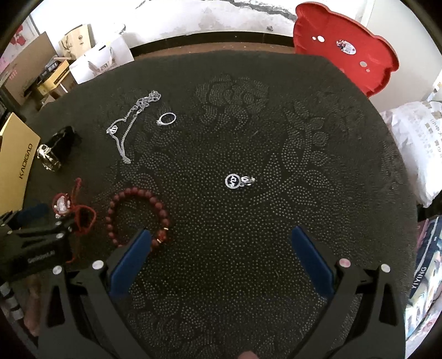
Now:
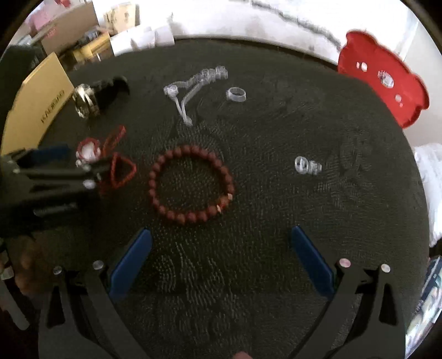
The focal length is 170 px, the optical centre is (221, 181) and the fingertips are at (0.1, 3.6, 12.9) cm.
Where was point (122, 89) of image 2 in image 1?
[76, 136]
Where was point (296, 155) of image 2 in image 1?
[228, 173]
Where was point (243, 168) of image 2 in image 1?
[177, 198]
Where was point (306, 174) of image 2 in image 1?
[241, 190]
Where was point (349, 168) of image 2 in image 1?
[294, 169]
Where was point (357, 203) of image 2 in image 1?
[306, 206]
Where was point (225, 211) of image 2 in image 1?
[166, 242]
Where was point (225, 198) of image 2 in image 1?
[163, 231]
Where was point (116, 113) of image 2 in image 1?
[75, 161]
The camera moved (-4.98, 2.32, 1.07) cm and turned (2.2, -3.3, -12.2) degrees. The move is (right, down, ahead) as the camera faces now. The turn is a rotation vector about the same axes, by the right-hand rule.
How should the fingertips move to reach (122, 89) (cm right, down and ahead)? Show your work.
Match in image 1: (76, 136)
Lens distortion: too large to triangulate
Depth by eye: about 16.6 cm
Right of the camera: about -12.7 cm
Down from the camera: about -11.8 cm
From the fingertips = (right, down, depth) - fingertips = (-12.7, -11.8, 16.6) - (0.1, 3.6, 12.9) = (-12.8, -15.4, 3.7) cm
Would the fingertips close on that exact spot? no
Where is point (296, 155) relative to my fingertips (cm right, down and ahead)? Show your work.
Match in image 1: (228, 173)
Lens distortion: too large to triangulate
Depth by eye: about 13.6 cm
Right of the camera: about 6.5 cm
Down from the camera: about -2.2 cm
From the fingertips = (right, down, depth) - fingertips = (6.5, -2.2, 13.6) - (0.1, 3.6, 12.9) = (6.4, -5.8, 0.7) cm
Would the fingertips close on that exact spot? no
